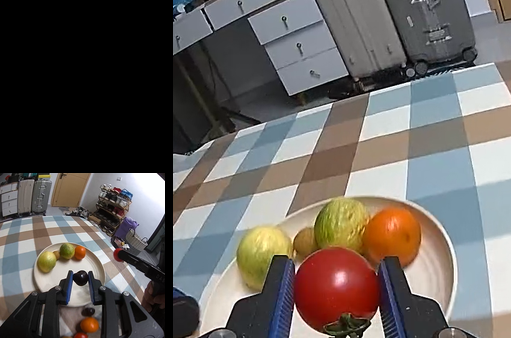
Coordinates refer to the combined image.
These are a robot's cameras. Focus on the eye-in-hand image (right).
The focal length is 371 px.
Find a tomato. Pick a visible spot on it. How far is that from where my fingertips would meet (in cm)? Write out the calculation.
Where the fingertips would meet: at (338, 281), depth ≈ 12.9 cm
Tomato: at (337, 290), depth ≈ 11.7 cm
Ahead = object depth − fingertip depth = 11.7 − 12.9 = -1.2 cm
Right of the fingertips ≈ 0.0 cm
Down from the fingertips ≈ 0.0 cm
Straight-line distance = √(ahead² + right² + down²) = √((-1.2)² + 0.0² + 0.0²) = 1.2 cm
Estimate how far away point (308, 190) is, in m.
0.415
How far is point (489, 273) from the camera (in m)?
0.235
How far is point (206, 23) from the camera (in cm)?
172.0
